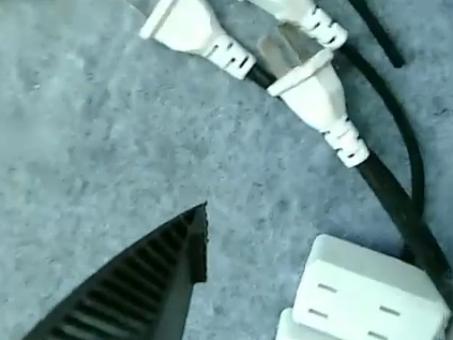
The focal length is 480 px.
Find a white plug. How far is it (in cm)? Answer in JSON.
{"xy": [181, 21], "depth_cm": 16.0}
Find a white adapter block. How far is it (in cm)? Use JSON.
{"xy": [360, 295], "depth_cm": 16.6}
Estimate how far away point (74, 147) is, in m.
0.187
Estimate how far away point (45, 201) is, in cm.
19.5
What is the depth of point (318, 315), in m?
0.173
